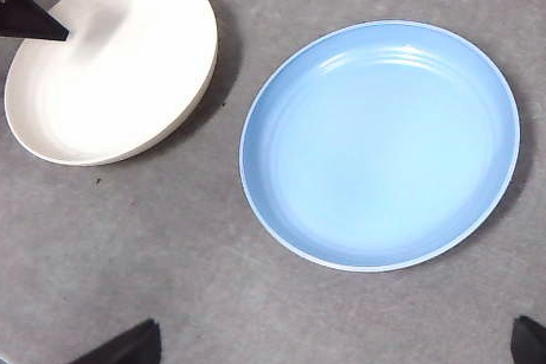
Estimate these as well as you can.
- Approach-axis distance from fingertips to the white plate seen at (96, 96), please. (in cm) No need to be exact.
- The white plate seen at (96, 96): 38 cm.
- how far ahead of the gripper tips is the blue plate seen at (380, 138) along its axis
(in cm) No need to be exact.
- 29 cm in the pointing direction.
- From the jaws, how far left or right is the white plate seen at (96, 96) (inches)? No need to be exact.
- Estimate: 8 in to the left.
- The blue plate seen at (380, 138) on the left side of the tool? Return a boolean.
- False
